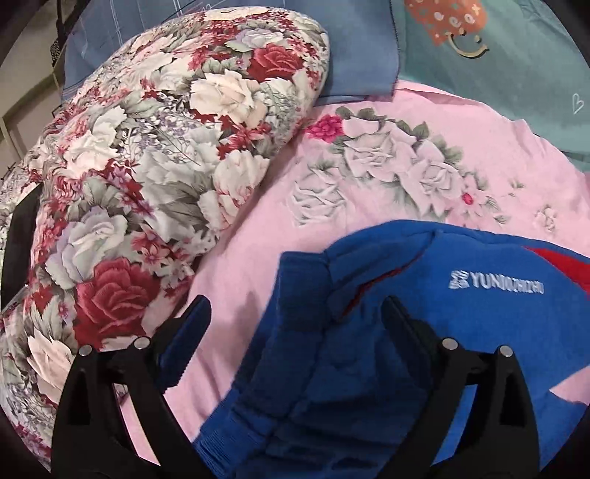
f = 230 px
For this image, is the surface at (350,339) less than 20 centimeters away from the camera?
Yes

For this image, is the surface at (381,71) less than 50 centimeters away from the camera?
Yes

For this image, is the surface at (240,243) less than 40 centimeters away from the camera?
Yes

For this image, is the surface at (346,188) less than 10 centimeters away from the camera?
No

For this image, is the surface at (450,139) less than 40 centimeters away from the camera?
Yes

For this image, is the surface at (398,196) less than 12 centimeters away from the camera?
No

